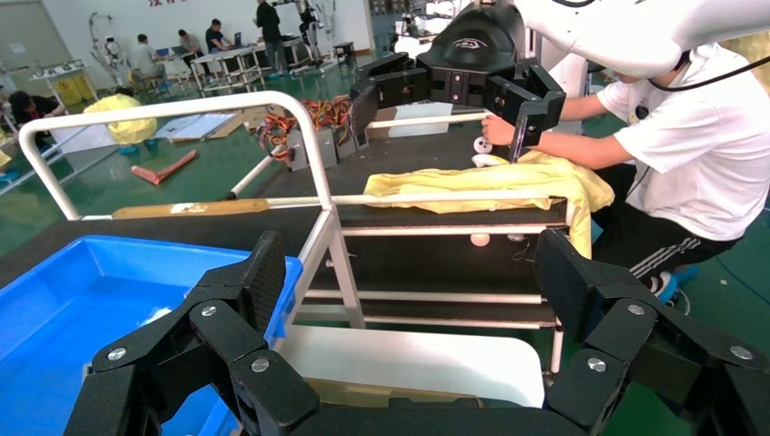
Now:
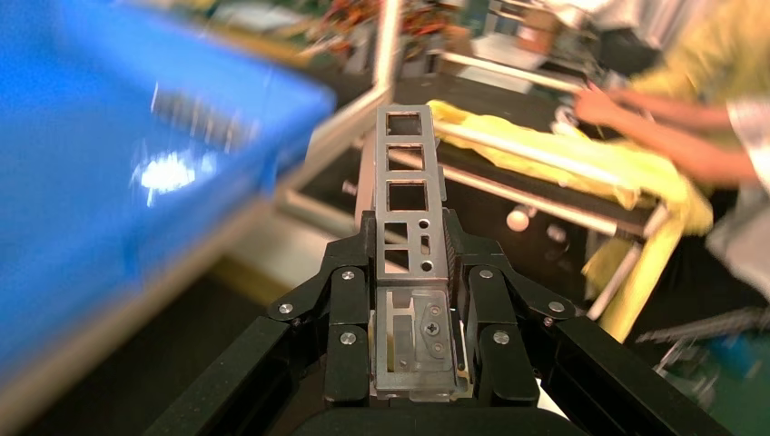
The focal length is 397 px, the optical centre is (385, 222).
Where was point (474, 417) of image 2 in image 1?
on the gripper
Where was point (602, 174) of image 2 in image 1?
[517, 193]
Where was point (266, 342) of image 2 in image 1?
on the gripper
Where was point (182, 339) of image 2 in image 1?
out of view
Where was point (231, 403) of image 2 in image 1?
on the gripper
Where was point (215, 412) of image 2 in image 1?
on the gripper
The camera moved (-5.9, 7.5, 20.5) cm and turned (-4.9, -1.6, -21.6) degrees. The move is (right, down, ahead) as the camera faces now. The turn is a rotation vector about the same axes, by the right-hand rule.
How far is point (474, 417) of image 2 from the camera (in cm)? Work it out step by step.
Match in image 1: it moves with the camera, so can't triangulate
Depth ~ 7.1 cm
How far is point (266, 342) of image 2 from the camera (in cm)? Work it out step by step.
Match in image 1: it moves with the camera, so can't triangulate
Depth ~ 9.6 cm
